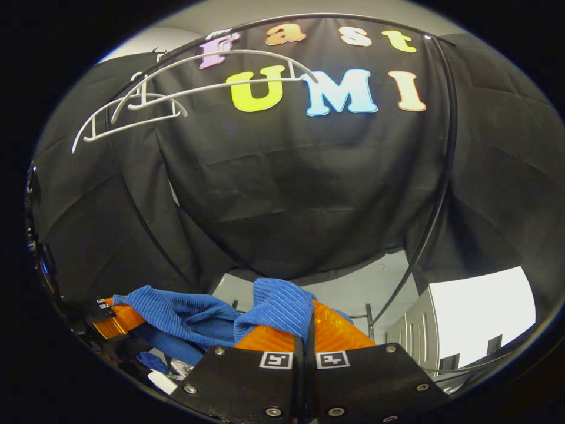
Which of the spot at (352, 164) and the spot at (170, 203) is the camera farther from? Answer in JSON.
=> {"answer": "spot at (170, 203)"}
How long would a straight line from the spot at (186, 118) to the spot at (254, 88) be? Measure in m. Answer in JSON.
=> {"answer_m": 0.461}
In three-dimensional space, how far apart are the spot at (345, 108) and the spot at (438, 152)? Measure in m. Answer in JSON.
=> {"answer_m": 0.591}
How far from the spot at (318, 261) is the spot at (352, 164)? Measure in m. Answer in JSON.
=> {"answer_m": 0.694}
